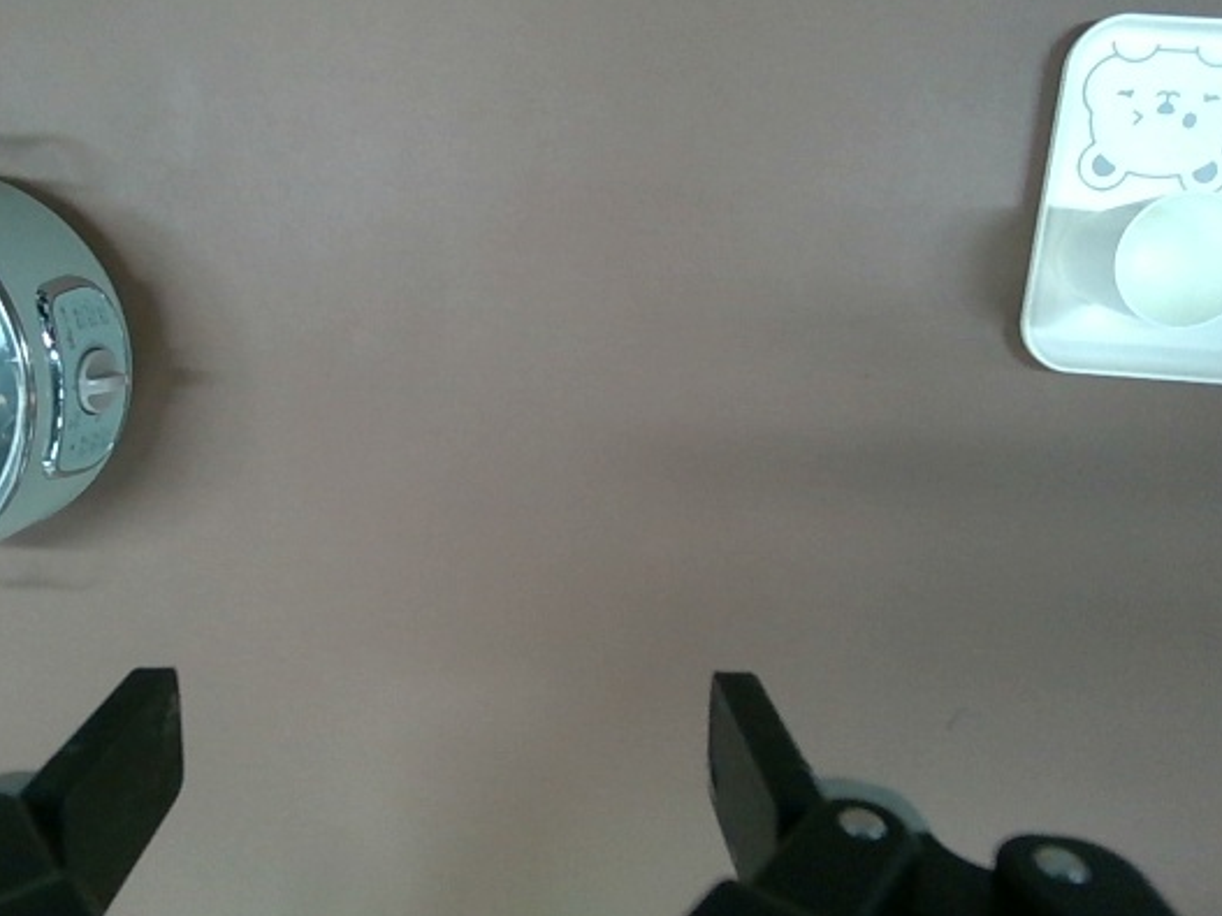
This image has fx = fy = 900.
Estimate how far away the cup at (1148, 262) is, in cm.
49.1
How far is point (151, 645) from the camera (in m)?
0.665
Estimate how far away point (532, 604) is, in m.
0.639
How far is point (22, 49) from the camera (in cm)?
59.7
